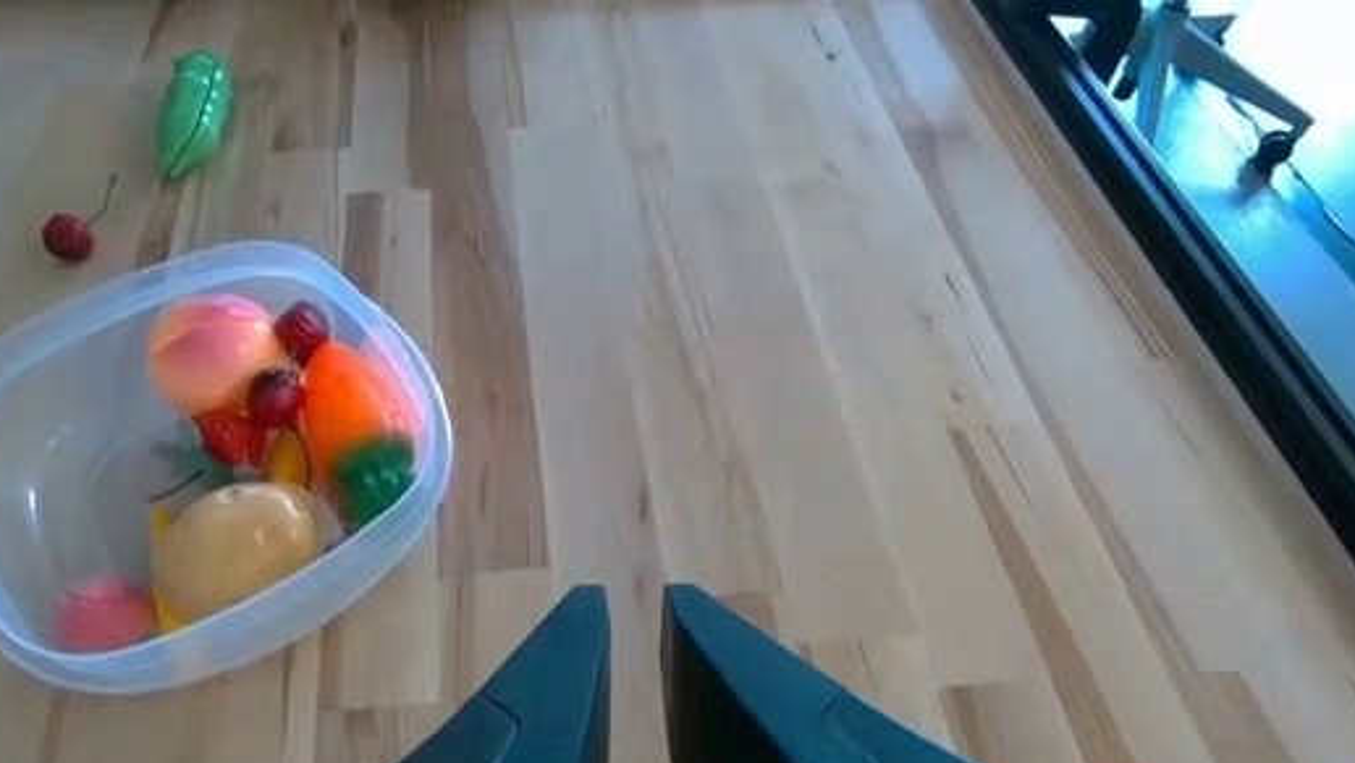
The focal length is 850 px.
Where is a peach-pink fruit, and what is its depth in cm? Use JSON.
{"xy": [213, 350], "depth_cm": 33.3}
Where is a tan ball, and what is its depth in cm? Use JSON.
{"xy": [242, 538], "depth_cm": 28.6}
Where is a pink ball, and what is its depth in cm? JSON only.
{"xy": [108, 617], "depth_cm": 28.8}
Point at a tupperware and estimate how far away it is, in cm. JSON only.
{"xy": [51, 423], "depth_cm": 34.4}
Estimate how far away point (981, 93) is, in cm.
51.5
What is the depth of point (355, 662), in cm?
30.9
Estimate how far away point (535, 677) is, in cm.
7.7
